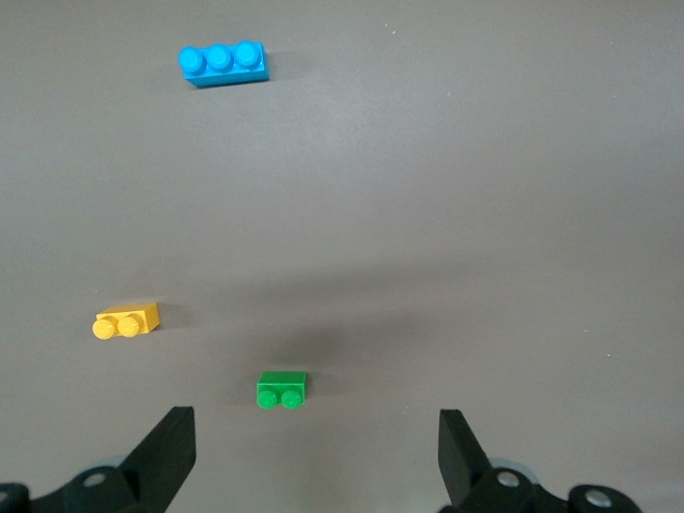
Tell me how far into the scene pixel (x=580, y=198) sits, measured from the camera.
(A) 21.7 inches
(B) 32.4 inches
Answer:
A
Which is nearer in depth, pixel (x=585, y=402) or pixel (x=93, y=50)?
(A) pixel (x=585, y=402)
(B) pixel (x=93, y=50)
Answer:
B
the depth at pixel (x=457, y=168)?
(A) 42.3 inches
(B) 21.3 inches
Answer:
B
